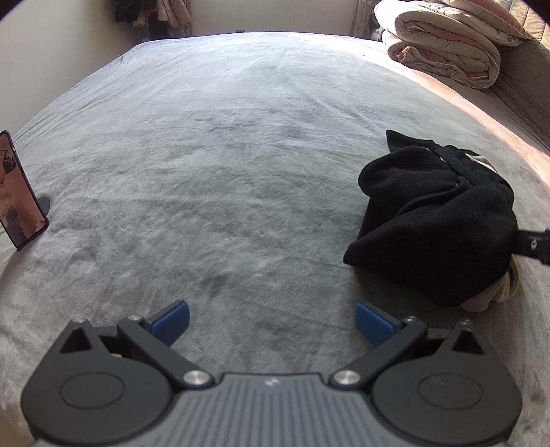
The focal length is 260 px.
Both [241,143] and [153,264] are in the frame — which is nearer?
[153,264]

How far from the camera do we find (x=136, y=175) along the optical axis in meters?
0.306

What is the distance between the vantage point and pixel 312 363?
172 millimetres

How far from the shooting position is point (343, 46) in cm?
80.8

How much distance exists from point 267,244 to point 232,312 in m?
0.071

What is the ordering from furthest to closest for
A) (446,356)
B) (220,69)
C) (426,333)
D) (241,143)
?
(220,69), (241,143), (426,333), (446,356)

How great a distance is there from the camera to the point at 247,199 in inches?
10.70

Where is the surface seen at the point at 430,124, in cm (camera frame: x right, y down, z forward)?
(31.3, -23.2, 39.5)

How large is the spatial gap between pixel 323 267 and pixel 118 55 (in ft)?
8.461

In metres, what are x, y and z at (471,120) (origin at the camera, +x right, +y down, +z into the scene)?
(0.497, -0.302, 0.434)

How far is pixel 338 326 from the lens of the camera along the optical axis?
18.9 centimetres

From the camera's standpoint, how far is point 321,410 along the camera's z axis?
4.9 centimetres

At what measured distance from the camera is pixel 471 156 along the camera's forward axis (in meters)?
0.272

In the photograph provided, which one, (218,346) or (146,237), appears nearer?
(218,346)

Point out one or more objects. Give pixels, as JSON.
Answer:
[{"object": "phone", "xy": [21, 193]}]

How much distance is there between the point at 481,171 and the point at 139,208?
408mm

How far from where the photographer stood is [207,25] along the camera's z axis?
67.49 inches

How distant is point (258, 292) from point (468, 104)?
790 mm
